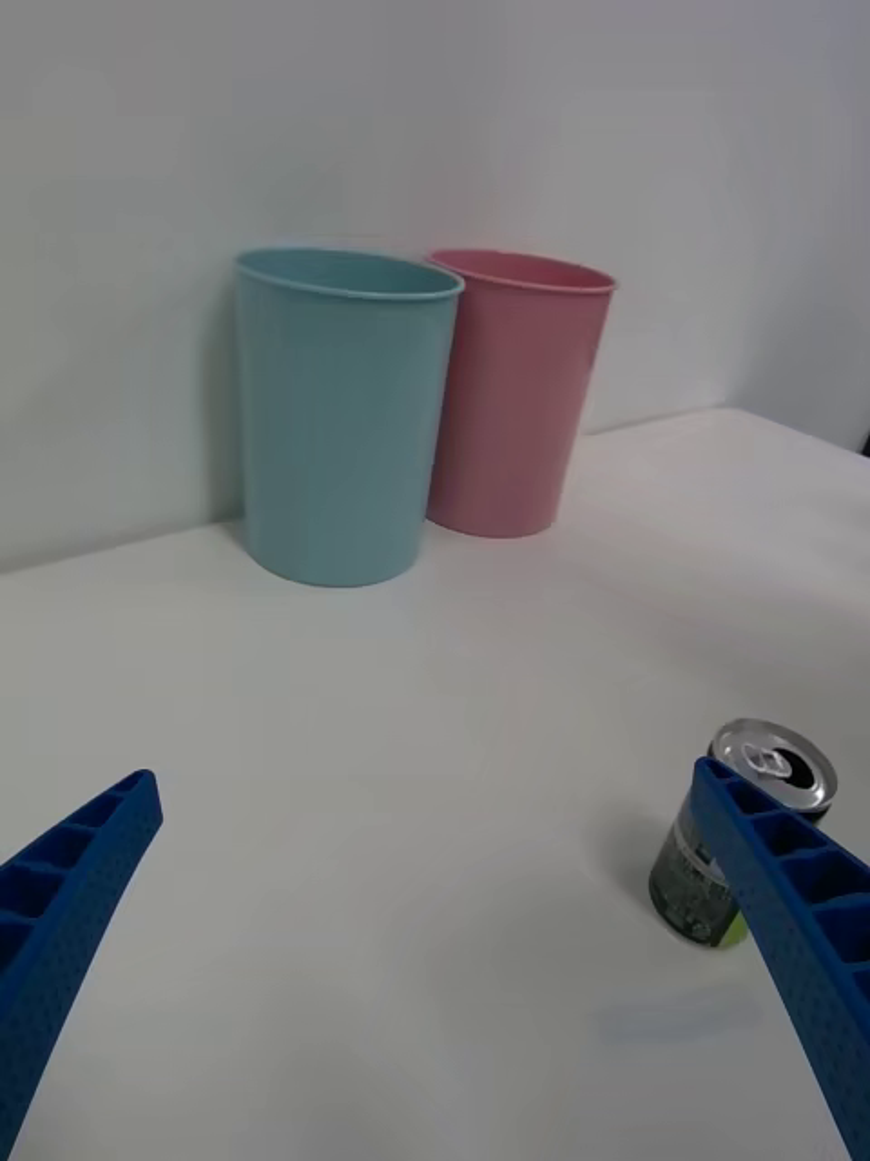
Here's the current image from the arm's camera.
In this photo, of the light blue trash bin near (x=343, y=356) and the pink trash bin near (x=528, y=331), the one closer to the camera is the light blue trash bin.
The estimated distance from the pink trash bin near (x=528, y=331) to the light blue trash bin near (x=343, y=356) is 172 mm.
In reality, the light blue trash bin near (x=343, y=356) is 146 mm wide.
